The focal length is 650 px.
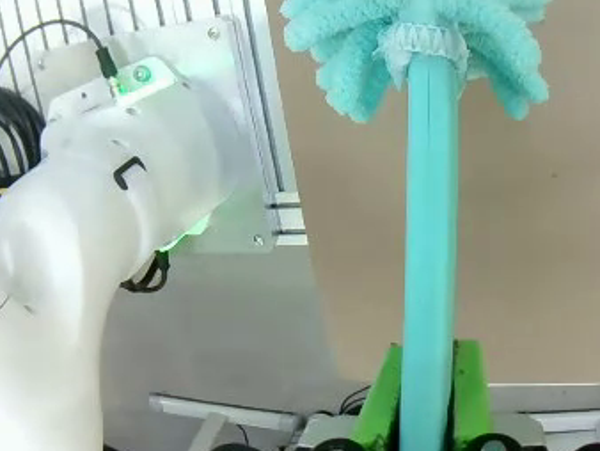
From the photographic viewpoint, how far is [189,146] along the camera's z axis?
494 mm

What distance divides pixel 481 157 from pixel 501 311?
5.05 inches

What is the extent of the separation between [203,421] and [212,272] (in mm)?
503

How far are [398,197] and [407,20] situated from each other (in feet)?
1.132

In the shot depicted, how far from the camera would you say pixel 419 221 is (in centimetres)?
11.9

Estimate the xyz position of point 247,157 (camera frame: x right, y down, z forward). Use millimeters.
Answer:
(-45, -57, 543)

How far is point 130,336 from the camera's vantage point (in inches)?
68.61

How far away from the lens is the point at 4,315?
1.084 feet

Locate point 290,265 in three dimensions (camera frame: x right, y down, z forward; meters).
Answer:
(-0.023, 0.088, 1.430)

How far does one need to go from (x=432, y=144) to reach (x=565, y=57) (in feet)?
0.997

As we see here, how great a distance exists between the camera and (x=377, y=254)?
0.492 m

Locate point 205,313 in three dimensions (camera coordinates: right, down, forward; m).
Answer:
(-0.239, 0.218, 1.593)

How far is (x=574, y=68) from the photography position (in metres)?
0.373

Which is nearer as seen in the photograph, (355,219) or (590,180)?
(590,180)

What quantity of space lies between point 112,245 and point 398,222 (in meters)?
0.203

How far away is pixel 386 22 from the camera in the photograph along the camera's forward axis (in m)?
0.126

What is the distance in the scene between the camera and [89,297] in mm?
377

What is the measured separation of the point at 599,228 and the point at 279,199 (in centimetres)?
26.4

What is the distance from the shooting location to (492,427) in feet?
0.362

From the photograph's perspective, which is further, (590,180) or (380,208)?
(380,208)
